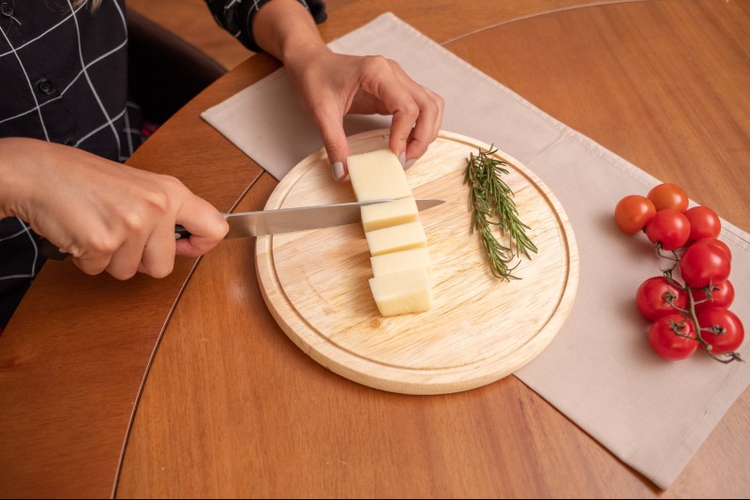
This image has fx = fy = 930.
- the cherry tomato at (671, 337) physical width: 0.038 m
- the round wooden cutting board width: 0.254 m
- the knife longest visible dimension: 0.334 m
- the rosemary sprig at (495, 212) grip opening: 0.038 m
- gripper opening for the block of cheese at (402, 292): 0.046 m
